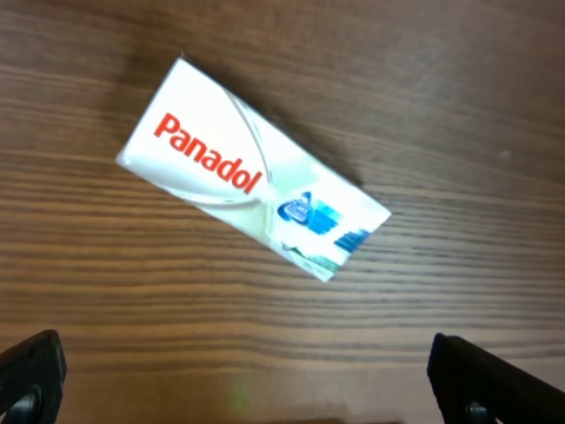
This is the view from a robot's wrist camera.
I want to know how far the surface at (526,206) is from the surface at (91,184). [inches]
I get 10.0 in.
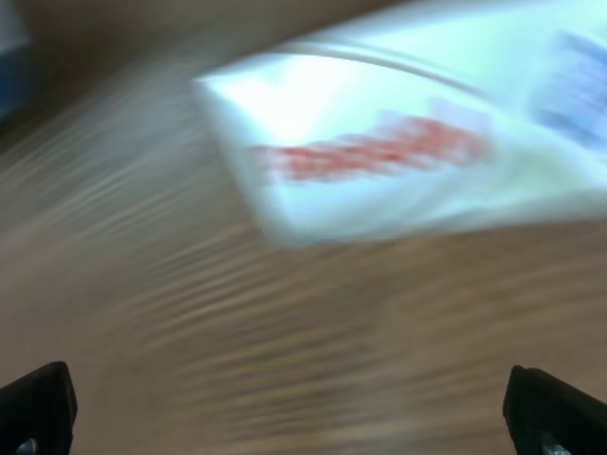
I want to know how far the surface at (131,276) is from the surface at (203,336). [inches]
I get 1.5 in.
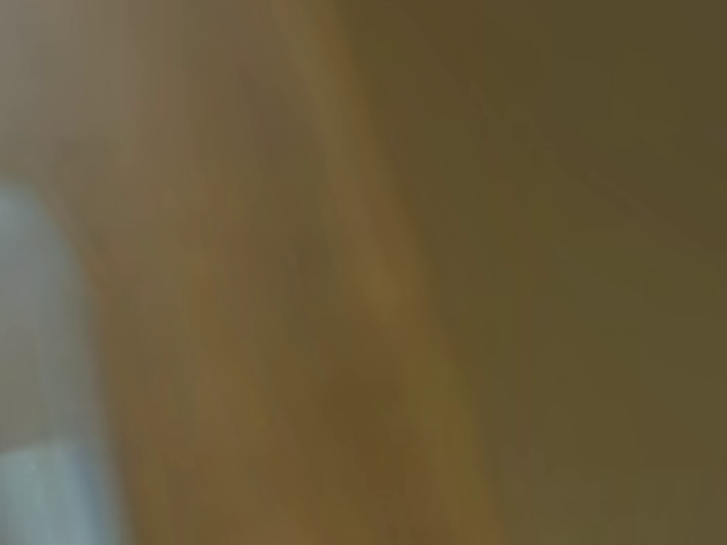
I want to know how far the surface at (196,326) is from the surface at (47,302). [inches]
I get 2.9 in.
